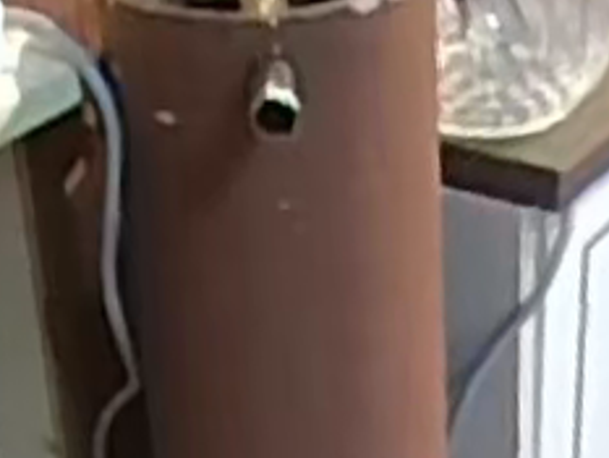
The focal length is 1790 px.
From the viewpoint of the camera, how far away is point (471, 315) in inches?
37.60

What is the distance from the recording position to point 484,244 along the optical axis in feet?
3.109

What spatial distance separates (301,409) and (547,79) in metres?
0.208

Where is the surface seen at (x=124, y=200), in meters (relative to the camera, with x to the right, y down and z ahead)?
(-0.091, -0.015, 0.902)

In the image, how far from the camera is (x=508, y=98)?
3.076 feet

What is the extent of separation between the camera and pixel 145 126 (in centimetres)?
85.4

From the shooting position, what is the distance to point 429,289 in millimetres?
886

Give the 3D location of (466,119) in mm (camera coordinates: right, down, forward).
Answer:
(82, -56, 945)

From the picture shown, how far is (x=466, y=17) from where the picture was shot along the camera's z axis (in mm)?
957

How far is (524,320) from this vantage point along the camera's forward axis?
96.9 centimetres

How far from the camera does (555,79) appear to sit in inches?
36.73

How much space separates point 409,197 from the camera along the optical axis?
0.858m

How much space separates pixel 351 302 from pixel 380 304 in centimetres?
1.6

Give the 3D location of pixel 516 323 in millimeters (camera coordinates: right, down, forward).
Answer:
(110, 50, 968)
